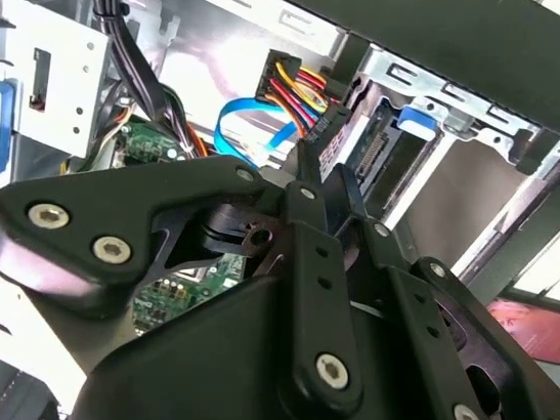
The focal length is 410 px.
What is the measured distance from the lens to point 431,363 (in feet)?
0.255

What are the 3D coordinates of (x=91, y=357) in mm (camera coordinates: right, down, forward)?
(-31, 24, 67)

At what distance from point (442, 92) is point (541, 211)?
0.243 feet

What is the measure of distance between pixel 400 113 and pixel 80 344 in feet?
0.524

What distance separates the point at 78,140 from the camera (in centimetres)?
18.9

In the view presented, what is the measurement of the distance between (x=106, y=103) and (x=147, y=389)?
0.241 metres

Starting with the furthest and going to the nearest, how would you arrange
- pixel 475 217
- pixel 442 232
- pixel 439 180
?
pixel 439 180
pixel 442 232
pixel 475 217

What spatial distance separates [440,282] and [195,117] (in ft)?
0.917

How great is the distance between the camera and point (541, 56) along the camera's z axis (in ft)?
0.480

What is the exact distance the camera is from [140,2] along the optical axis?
24.8cm

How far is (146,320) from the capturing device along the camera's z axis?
462 mm

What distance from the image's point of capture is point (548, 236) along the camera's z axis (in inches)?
7.33

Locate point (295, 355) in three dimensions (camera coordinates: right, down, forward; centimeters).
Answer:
(0.3, 2.4, 6.6)

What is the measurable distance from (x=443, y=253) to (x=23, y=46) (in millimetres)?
254

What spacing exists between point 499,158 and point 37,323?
0.792ft

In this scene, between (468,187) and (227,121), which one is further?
(227,121)

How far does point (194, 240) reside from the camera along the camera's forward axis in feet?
0.363

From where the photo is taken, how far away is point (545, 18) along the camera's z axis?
14.0 cm

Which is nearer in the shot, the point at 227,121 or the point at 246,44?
the point at 246,44

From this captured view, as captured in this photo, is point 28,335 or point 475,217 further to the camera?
point 475,217

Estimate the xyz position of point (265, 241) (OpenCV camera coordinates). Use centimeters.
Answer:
(-0.4, 0.9, 11.9)

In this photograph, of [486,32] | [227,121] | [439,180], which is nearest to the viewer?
[486,32]

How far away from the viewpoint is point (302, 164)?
147mm
